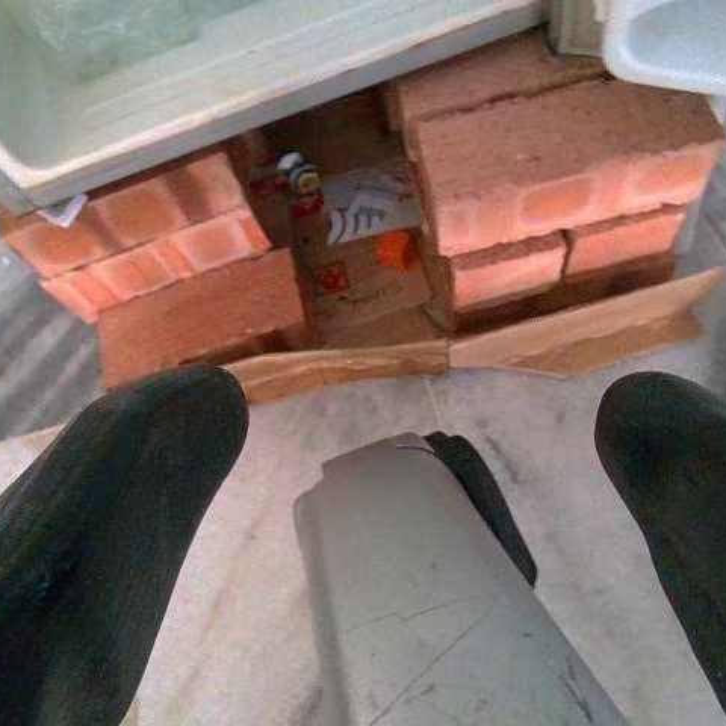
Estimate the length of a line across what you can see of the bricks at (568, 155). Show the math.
Actual size: about 10.1 cm
Endpoints: (553, 87), (584, 226)
Size in pixels = sqrt((584 - 553)^2 + (226 - 87)^2) = 142 px
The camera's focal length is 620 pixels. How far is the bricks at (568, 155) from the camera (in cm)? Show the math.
Depth = focal length * actual size / size in pixels = 620 * 10.1 / 142 = 44.1 cm
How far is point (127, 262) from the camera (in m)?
0.550
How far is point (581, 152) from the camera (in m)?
0.417
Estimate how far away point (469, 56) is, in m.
0.470
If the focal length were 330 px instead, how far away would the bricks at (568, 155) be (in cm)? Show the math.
Depth = focal length * actual size / size in pixels = 330 * 10.1 / 142 = 23.5 cm
